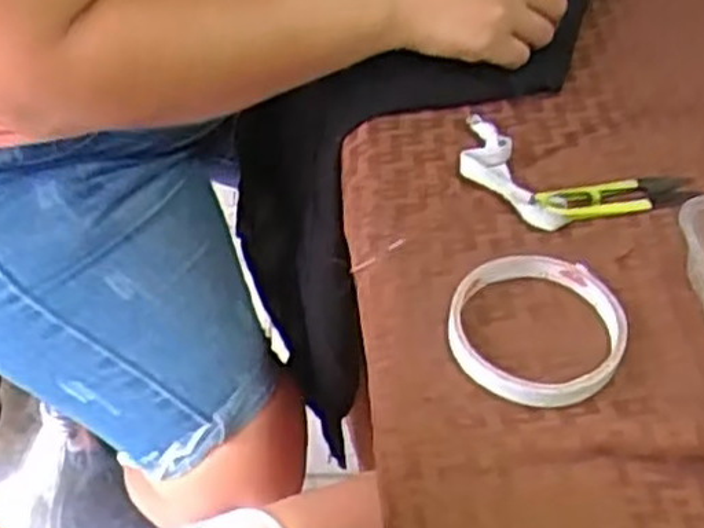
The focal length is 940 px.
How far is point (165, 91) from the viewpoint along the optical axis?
0.539 m

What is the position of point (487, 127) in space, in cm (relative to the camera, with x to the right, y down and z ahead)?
(7.9, -8.0, 55.2)

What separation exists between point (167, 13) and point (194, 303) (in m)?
0.238

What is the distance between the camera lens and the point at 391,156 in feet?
1.819

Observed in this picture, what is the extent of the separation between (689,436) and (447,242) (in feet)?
0.501

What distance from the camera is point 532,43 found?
23.09 inches

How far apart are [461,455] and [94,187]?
383 millimetres

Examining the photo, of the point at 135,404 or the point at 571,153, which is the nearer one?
the point at 571,153

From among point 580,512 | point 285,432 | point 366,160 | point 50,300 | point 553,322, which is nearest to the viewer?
point 580,512

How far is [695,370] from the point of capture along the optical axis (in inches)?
17.80

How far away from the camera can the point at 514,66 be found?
23.25 inches

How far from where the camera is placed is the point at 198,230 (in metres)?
0.711

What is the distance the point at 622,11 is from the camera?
2.175 feet

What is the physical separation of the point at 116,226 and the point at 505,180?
297 millimetres

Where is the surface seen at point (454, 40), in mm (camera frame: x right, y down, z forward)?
(62, -135, 568)

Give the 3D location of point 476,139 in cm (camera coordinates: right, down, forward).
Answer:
(7.2, -7.2, 54.7)

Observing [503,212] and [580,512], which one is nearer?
[580,512]

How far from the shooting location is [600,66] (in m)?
0.620

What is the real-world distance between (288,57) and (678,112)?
0.239m

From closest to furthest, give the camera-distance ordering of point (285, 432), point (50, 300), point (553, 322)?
point (553, 322)
point (50, 300)
point (285, 432)

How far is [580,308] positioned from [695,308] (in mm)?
58

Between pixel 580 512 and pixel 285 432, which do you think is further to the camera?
pixel 285 432

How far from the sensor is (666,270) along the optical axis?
497 millimetres
